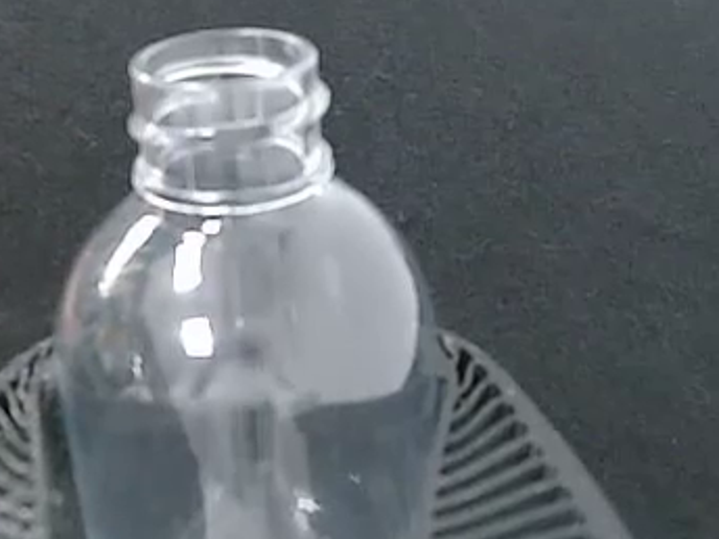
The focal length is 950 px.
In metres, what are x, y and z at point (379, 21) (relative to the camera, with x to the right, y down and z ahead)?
(0.008, -0.092, 0.349)

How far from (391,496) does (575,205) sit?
0.200 metres

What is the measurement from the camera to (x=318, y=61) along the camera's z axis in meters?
0.331

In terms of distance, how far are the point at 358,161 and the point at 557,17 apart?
11.1cm

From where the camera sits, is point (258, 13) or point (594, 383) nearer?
point (594, 383)

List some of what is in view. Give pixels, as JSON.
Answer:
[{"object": "uncapped bottle", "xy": [226, 220]}]

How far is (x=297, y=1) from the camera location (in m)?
0.349

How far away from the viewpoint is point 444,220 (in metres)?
0.299

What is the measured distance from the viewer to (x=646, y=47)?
358mm

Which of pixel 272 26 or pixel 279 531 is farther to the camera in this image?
pixel 272 26

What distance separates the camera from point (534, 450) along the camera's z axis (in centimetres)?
12.0

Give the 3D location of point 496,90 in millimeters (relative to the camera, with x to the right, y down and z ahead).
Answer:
(48, -63, 335)

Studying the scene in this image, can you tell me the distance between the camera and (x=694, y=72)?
354 millimetres

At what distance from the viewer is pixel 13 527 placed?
0.367 ft

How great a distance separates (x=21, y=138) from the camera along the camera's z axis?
0.294 m

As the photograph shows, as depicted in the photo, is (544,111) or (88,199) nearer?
(88,199)

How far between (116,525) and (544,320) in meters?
0.178

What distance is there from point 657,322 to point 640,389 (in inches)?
0.93
